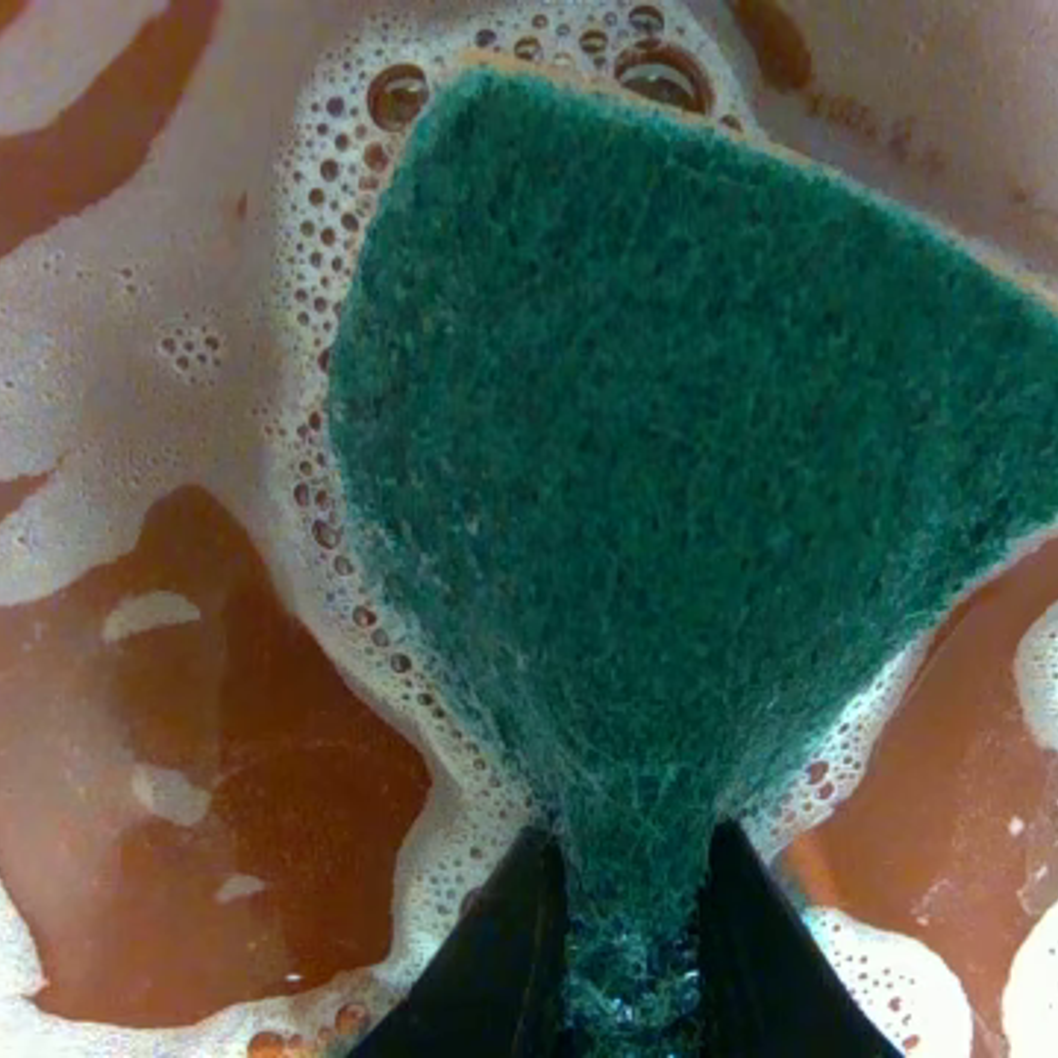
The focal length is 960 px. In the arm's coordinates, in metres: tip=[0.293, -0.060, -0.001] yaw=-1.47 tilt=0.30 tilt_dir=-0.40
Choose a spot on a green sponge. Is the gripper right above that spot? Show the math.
Green sponge: at (712, 442)
Spot straight below the gripper: (622, 868)
Error right in the picture ≈ 0.006 m
Error up in the picture ≈ 0.044 m
Picture right, in the arm's axes = (cos(yaw), sin(yaw)) = (cos(-1.47), sin(-1.47)) = (0.101, -0.995)
Picture up, in the arm's axes = (-sin(yaw), cos(yaw)) = (0.995, 0.101)
Move = error right · picture right + error up · picture up = 0.006 · (0.101, -0.995) + 0.044 · (0.995, 0.101) = (0.044, -0.002) m
Goal = tip + move = (0.293, -0.060) + (0.044, -0.002) = (0.337, -0.062) m
Length of the move = √(0.044² + (-0.002)²) = 0.044 m
Lined up (within 0.02 m)? 0.044 ≥ 0.02, so no
